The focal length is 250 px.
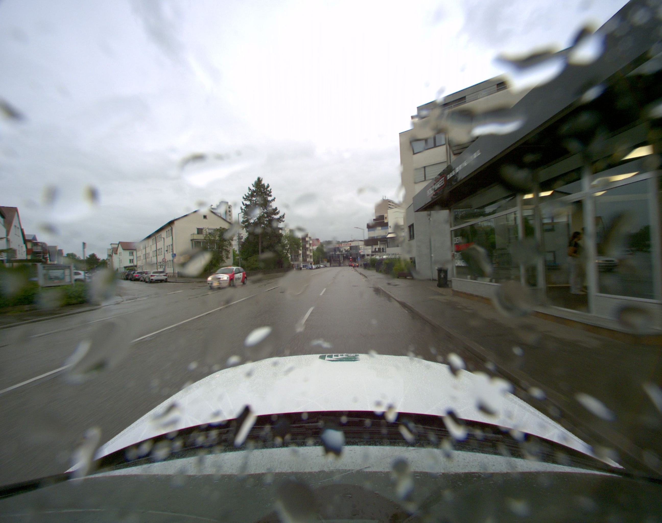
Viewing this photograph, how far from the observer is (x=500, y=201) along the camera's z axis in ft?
25.1

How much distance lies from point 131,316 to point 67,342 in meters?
2.62

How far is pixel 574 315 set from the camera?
4.40 meters

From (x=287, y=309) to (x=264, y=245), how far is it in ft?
130

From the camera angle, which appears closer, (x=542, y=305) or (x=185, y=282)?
(x=542, y=305)

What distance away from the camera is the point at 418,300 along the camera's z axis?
26.9 ft

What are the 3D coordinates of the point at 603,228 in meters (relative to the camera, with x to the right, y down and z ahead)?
(4.87, -0.56, 4.50)

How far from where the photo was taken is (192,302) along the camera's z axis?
34.1 feet

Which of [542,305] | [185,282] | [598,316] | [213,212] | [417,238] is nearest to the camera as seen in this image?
[598,316]

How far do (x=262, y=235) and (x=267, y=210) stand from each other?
433cm

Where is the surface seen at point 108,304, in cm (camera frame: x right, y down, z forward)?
(-1075, 208, 1173)

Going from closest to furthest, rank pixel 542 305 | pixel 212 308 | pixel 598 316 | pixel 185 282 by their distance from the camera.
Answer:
pixel 598 316, pixel 542 305, pixel 212 308, pixel 185 282

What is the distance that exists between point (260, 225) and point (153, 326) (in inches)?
1396

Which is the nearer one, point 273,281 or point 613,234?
point 613,234

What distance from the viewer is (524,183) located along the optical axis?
616 centimetres

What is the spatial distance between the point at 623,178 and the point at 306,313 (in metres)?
7.04

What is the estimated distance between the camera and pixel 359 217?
5006 cm

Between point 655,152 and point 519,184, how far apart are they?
212cm

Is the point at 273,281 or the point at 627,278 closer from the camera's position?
the point at 627,278

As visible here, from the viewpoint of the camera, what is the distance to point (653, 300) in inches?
137

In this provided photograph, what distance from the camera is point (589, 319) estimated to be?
4.09m

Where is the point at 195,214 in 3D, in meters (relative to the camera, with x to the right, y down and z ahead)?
(-23.49, -7.61, 41.59)

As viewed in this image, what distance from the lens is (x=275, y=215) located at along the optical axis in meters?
42.7
